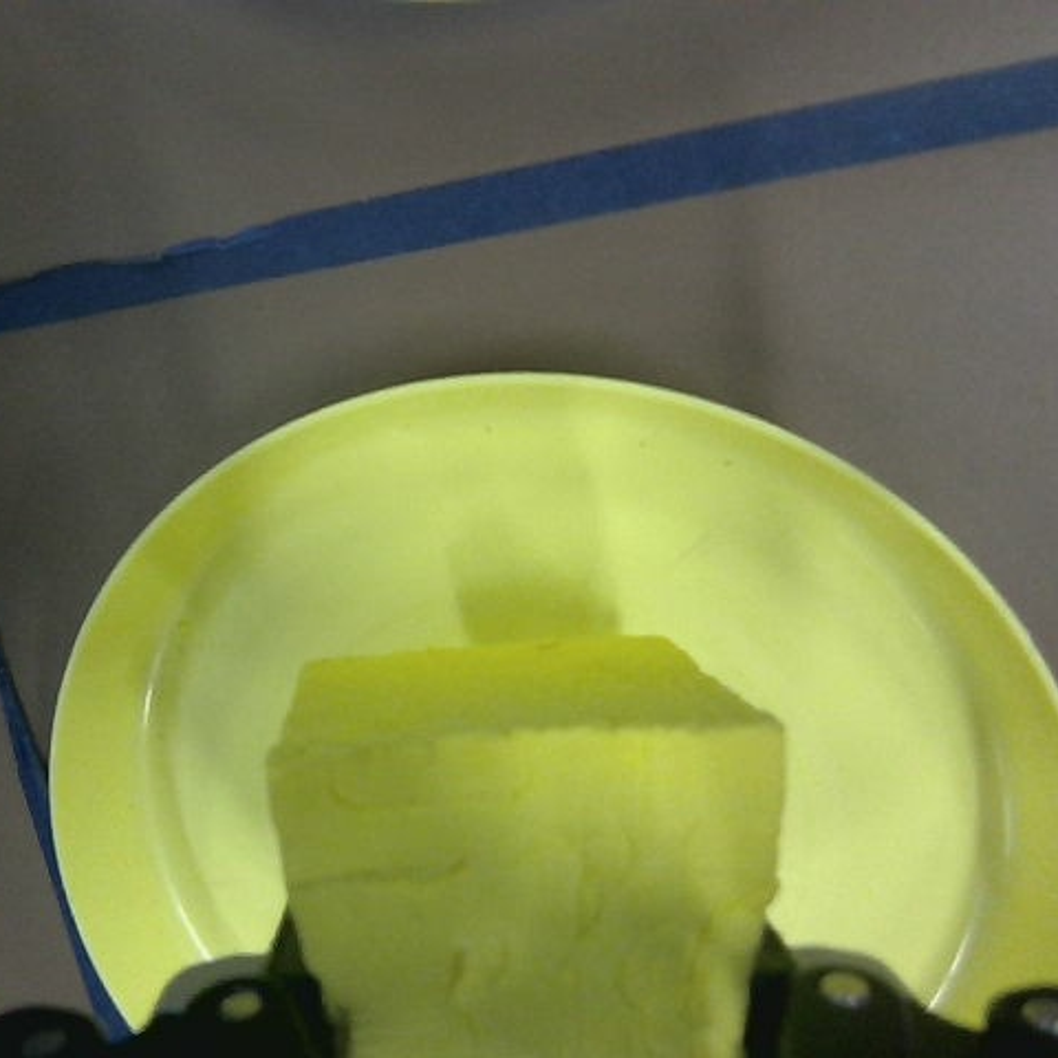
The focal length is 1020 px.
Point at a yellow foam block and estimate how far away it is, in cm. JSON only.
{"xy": [527, 827], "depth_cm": 11.9}
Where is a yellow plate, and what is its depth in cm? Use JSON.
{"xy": [474, 508], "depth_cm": 18.1}
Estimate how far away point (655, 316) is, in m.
0.179
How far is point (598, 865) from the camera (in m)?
0.120
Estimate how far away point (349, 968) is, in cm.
11.9
